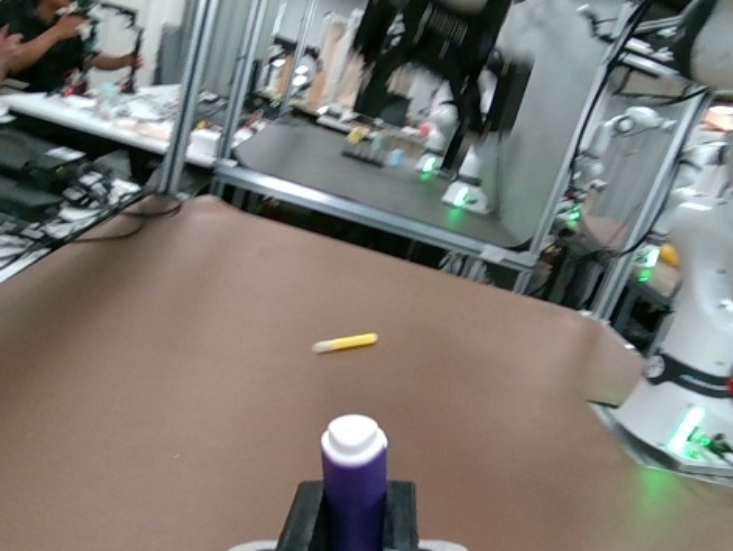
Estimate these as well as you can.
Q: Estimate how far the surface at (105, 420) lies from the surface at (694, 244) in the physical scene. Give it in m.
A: 0.92
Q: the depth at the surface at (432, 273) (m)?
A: 1.60
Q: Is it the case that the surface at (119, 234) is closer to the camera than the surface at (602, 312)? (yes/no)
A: yes
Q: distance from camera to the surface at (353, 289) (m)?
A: 1.27
